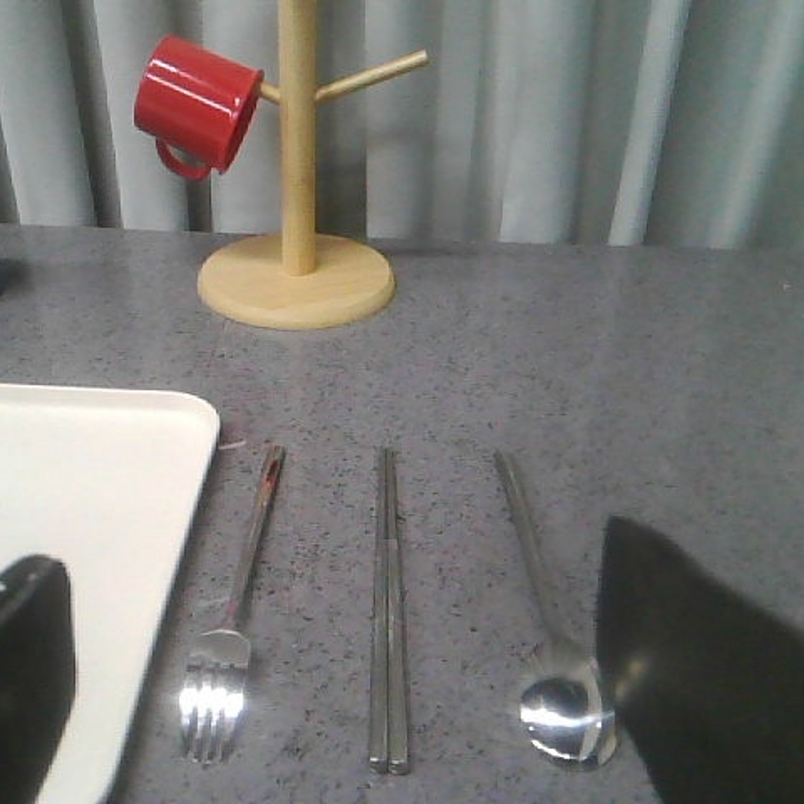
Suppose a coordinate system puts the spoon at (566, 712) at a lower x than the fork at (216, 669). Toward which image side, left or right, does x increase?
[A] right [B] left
B
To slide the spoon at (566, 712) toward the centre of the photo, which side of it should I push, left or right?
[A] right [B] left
A
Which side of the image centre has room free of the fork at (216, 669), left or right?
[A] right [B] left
A
